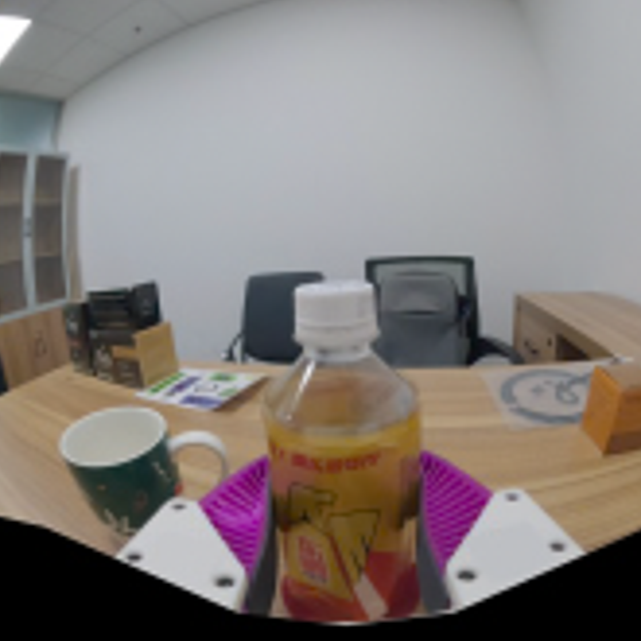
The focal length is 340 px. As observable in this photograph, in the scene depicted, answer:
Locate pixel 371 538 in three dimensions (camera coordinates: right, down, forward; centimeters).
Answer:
(1.6, 7.4, 9.7)

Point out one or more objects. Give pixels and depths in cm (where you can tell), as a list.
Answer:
- cardboard box (639,402)
- wooden table (495,421): 34.0 cm
- clear plastic bottle (339,448)
- round plate (553,390): 37.4 cm
- dark green mug (134,468): 16.6 cm

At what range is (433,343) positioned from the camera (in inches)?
41.50

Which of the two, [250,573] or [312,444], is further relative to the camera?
[312,444]

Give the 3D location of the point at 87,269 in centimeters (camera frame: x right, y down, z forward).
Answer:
(-172.6, -35.9, 203.2)

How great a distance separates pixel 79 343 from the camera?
54.2 cm

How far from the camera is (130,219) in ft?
6.050

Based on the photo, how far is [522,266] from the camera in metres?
1.399

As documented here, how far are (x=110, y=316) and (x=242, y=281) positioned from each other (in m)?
1.275

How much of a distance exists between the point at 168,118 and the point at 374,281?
1613 mm

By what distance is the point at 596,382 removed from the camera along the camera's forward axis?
10.08 inches

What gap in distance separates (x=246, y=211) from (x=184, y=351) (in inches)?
35.77

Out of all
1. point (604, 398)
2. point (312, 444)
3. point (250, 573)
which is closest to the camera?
point (250, 573)

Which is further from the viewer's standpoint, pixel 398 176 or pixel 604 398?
pixel 398 176

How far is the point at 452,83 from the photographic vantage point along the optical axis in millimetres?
1263

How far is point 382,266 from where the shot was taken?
127.3cm

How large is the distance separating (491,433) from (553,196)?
152.6 centimetres

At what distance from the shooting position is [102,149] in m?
1.799
